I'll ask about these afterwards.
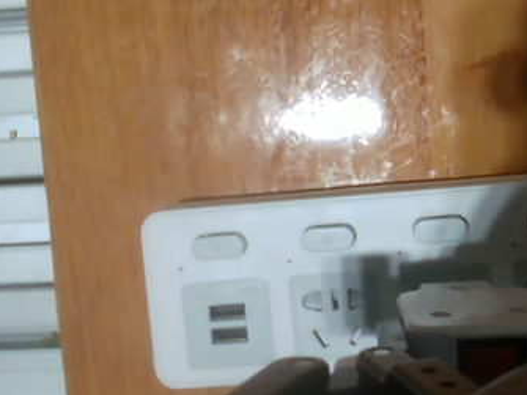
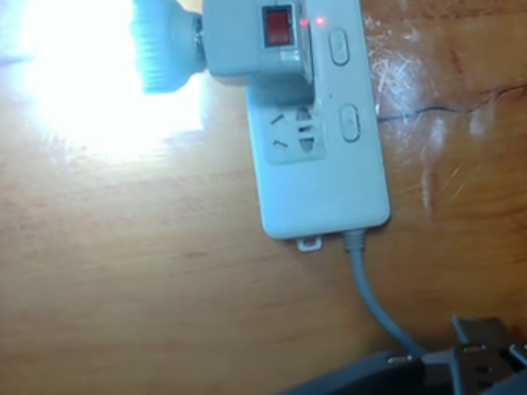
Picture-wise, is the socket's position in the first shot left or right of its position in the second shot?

Left

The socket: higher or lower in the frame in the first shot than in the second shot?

Lower

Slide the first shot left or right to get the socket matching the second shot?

Right

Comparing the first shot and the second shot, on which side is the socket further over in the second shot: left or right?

Right

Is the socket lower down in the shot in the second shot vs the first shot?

No

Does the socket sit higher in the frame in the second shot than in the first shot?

Yes

